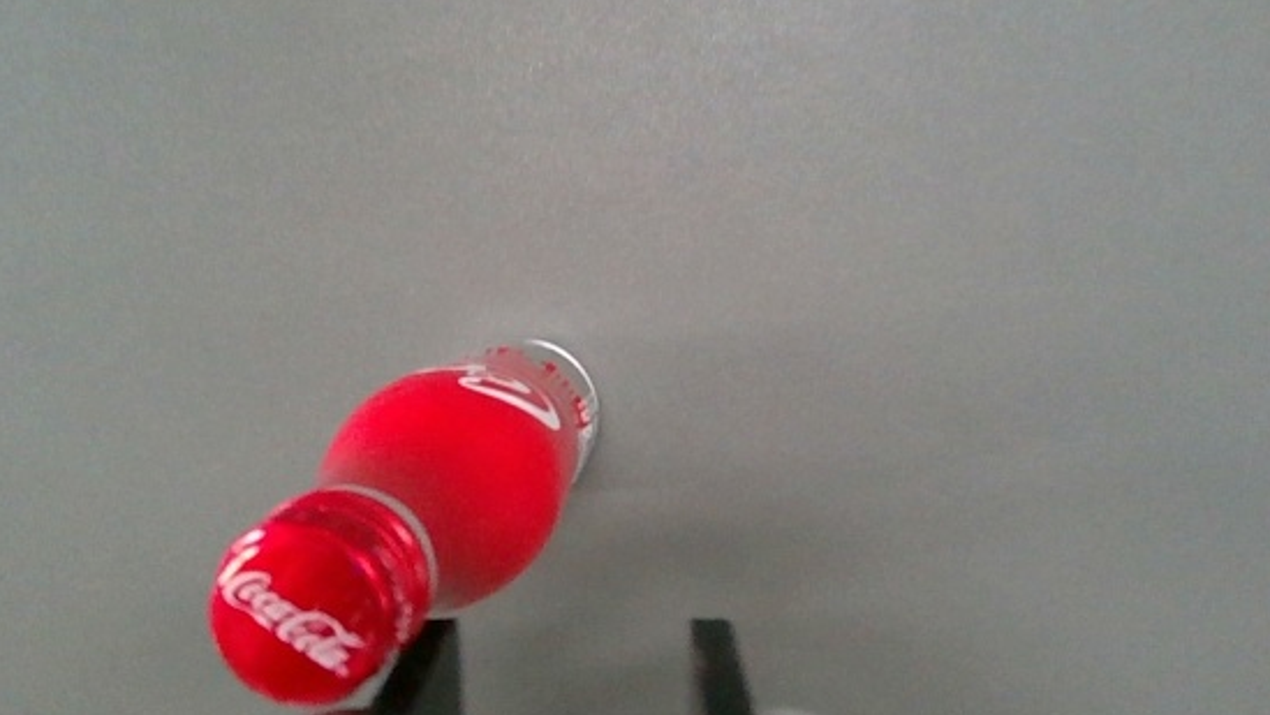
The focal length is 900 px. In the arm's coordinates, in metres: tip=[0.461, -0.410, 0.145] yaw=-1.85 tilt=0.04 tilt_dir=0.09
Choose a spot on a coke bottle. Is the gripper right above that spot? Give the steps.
Coke bottle: pixel (456, 500)
Going straight down, the gripper lands at: (596, 476)
Gap right in the image ≈ -0.017 m
Gap up in the image ≈ 0.030 m (measured in the arm's xy plane; from this camera angle, the point appears below the landing spot)
Image right, in the arm's axes = (cos(yaw), sin(yaw)) = (cos(-1.85), sin(-1.85)) = (-0.276, -0.961)
Image up, in the arm's axes = (-sin(yaw), cos(yaw)) = (0.961, -0.276)
Move = gap right × image right + gap up × image up = -0.017 × (-0.276, -0.961) + 0.030 × (0.961, -0.276) = (0.034, 0.008) m
Target = tip + move = (0.461, -0.410) + (0.034, 0.008) = (0.495, -0.402) m
Length of the move = √(0.034² + 0.008²) = 0.035 m
Lined up (within 0.02 m)? 0.035 ≥ 0.02, so no
